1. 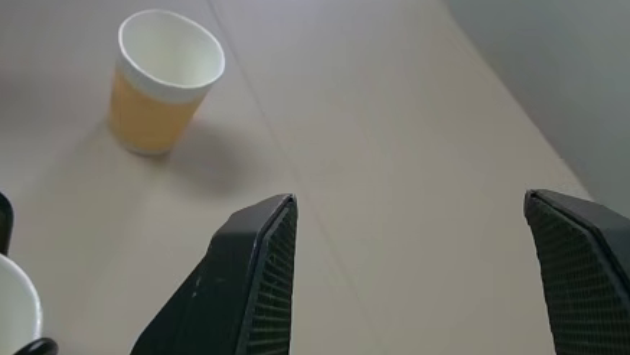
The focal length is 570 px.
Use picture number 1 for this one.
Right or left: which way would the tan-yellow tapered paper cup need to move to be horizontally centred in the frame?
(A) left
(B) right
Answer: B
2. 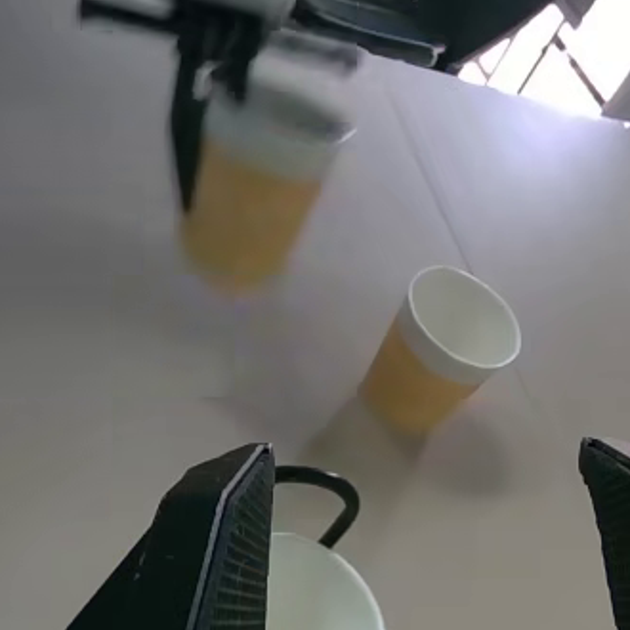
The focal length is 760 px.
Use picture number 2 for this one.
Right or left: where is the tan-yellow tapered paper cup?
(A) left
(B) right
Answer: B
